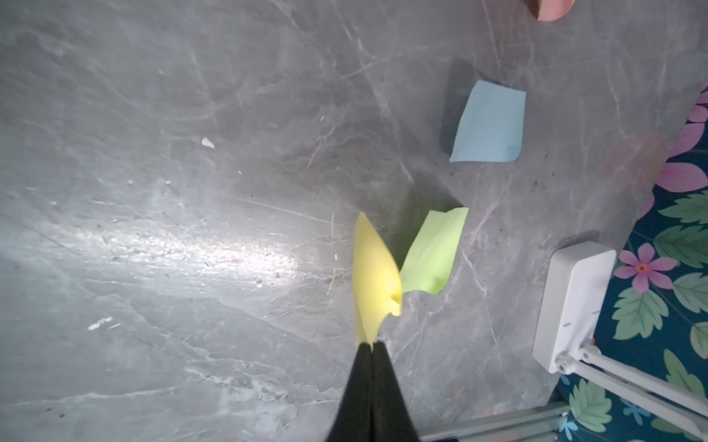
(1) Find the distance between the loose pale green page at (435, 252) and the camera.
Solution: 20.0 centimetres
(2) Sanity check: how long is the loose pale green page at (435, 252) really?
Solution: 6.4 centimetres
